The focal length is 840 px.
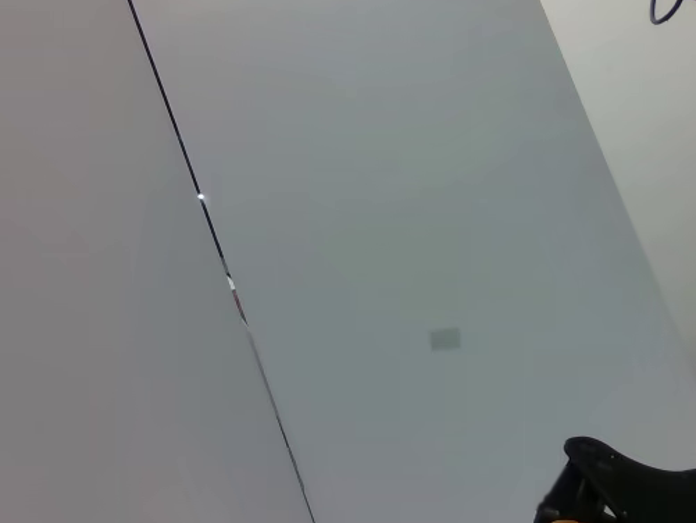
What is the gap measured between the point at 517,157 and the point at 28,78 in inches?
17.39

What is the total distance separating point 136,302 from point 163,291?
4.5 cm

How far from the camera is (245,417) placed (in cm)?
82.8

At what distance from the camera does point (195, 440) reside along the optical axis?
0.739 metres

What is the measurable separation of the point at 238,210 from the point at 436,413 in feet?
0.970

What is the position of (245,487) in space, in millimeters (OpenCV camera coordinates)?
(-95, 210, 786)

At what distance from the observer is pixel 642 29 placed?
5.600 ft

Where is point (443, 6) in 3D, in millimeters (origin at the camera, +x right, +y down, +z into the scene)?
(93, -248, 830)

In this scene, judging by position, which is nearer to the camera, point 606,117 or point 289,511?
point 289,511

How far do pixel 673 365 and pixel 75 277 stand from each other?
0.524m

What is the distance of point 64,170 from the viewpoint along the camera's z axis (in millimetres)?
713

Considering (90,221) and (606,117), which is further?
(606,117)

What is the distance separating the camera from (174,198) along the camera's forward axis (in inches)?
33.81

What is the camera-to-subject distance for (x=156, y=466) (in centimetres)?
67.8

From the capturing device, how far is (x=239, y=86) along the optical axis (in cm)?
89.5

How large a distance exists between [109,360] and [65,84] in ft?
0.852

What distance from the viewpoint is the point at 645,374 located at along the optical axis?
0.774 meters

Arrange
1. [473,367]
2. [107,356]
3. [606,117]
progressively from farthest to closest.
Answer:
[606,117]
[473,367]
[107,356]

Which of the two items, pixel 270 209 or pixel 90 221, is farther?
pixel 270 209

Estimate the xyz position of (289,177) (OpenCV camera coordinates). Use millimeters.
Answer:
(-61, -88, 880)

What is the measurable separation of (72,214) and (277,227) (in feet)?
0.782

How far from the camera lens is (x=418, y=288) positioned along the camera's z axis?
2.752 ft

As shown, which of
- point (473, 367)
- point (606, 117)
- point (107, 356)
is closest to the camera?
point (107, 356)
